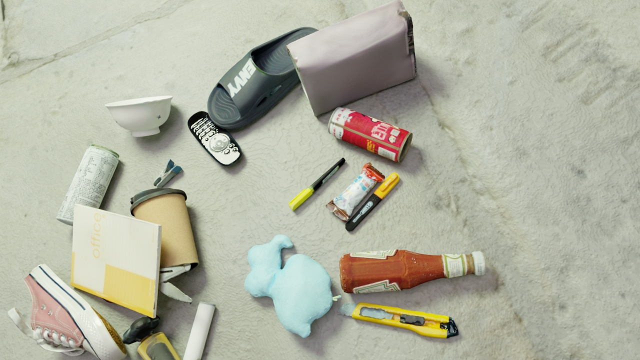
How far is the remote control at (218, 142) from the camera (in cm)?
83.3
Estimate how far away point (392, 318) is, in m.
0.66
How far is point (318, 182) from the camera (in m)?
0.76
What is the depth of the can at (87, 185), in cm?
82.7
